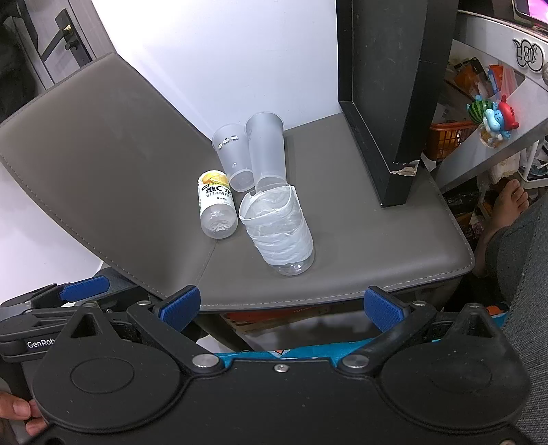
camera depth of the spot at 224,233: 16.3 inches
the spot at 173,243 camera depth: 15.7 inches
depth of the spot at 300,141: 20.6 inches
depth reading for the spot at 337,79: 19.8 inches
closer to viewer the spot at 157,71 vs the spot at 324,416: the spot at 324,416
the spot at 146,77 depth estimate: 19.0 inches
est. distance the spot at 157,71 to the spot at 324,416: 26.4 inches
